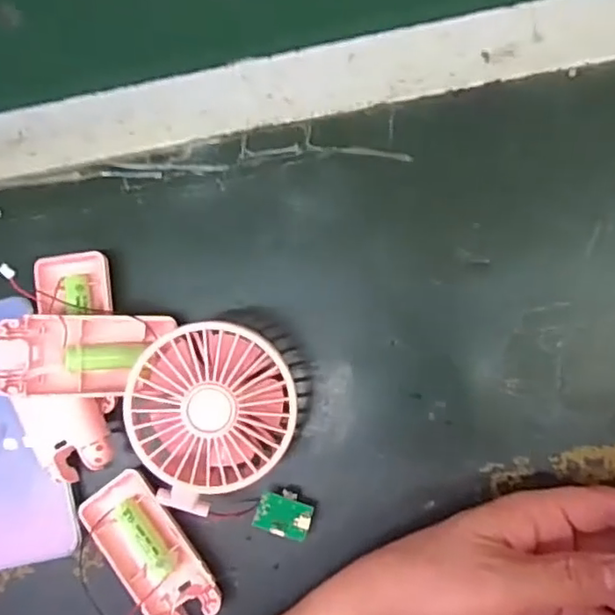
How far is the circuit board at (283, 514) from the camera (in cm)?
33.9
